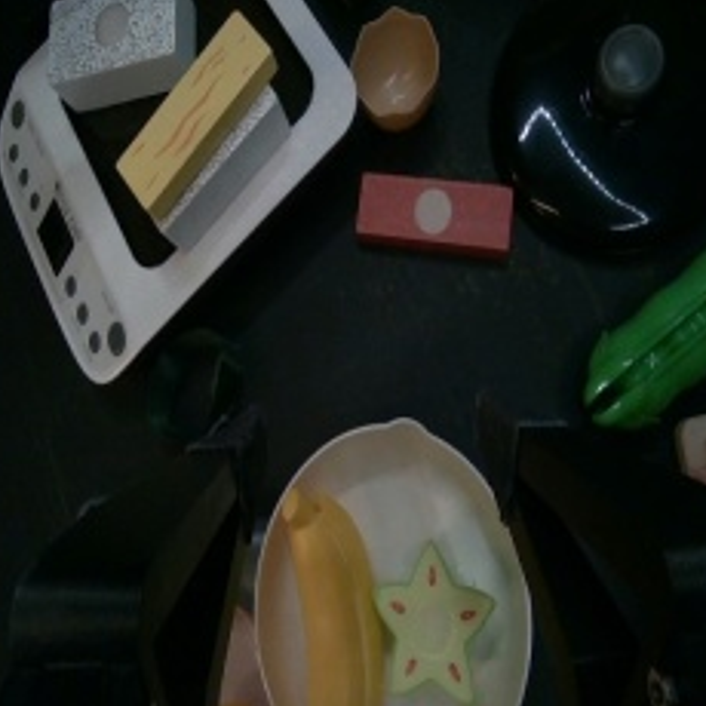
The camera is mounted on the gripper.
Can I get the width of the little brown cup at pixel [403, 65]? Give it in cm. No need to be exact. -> About 4 cm.
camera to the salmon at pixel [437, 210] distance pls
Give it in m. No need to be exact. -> About 0.24 m.
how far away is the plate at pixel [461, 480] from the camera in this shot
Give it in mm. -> About 210 mm.
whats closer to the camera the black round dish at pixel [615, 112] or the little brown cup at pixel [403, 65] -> The black round dish.
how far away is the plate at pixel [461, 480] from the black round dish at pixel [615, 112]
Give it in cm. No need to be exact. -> About 14 cm.
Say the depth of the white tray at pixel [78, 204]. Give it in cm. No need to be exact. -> About 25 cm.
